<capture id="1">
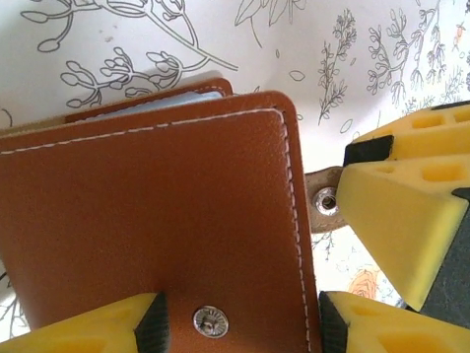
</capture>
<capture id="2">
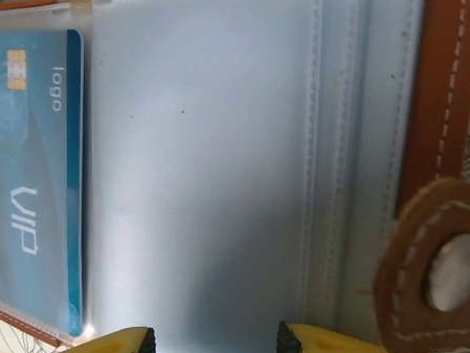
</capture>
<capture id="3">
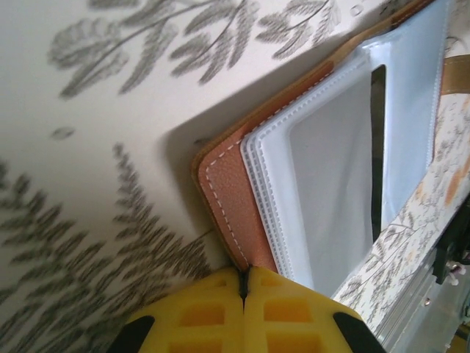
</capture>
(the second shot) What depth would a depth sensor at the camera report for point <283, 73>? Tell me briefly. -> 8.1 cm or so.
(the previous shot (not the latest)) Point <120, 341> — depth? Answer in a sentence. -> It's about 7.9 cm away.
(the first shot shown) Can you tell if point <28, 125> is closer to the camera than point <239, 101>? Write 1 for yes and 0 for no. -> 0
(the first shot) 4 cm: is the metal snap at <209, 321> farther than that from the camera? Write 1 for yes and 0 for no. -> 1
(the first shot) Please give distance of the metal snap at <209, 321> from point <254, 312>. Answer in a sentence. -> My estimate is 1.1 cm.
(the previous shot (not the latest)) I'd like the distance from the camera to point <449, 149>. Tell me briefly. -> Roughly 7.9 cm.
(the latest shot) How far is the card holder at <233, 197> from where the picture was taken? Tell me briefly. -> Maybe 7.5 cm.
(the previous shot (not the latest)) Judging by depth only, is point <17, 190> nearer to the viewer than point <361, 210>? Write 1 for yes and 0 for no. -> 0
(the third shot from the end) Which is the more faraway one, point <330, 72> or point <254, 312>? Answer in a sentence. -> Point <330, 72> is the farther one.
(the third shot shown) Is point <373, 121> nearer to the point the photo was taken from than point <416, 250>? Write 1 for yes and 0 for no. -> 1
